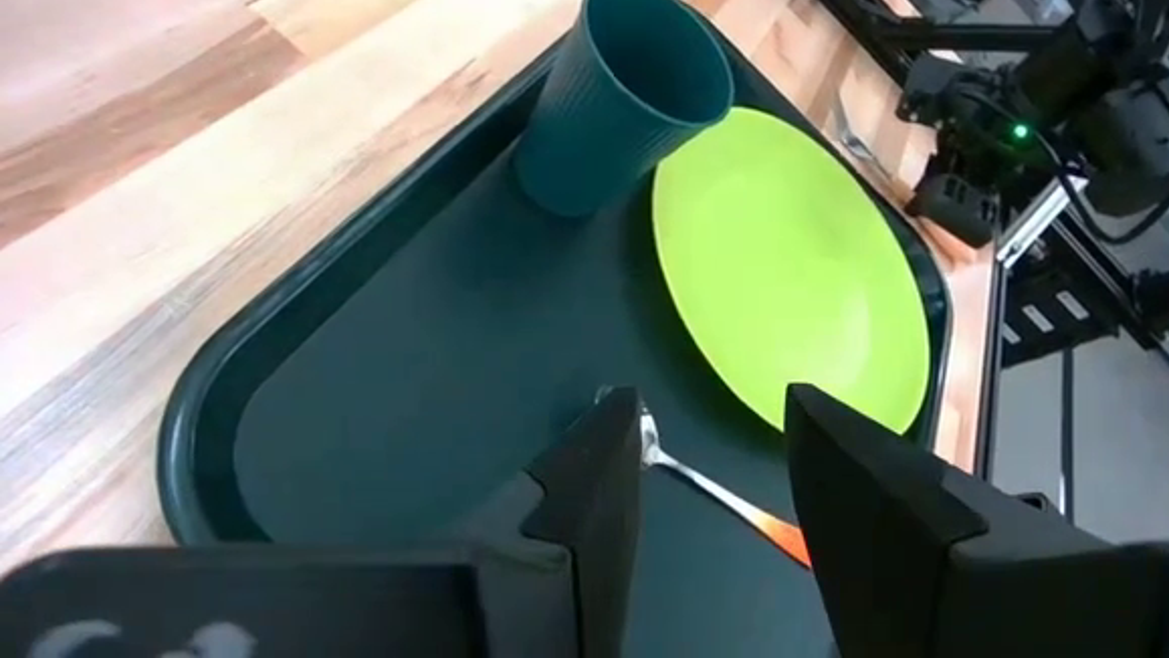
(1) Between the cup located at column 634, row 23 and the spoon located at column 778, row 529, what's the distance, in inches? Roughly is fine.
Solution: Measured in 3D, the distance from the cup located at column 634, row 23 to the spoon located at column 778, row 529 is 11 inches.
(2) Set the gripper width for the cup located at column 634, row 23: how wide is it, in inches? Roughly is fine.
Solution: Side to side, the width of the cup located at column 634, row 23 is about 3 inches.
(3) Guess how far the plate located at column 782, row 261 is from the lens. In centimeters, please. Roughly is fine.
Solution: In this image, the depth of the plate located at column 782, row 261 is roughly 45 centimeters.
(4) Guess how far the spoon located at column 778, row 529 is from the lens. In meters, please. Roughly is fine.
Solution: From the lens, the spoon located at column 778, row 529 is about 0.36 meters away.
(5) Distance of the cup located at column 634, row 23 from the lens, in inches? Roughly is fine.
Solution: The distance between the lens and the cup located at column 634, row 23 is 12 inches.
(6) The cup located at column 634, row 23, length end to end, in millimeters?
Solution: The length of the cup located at column 634, row 23 is about 119 millimeters.
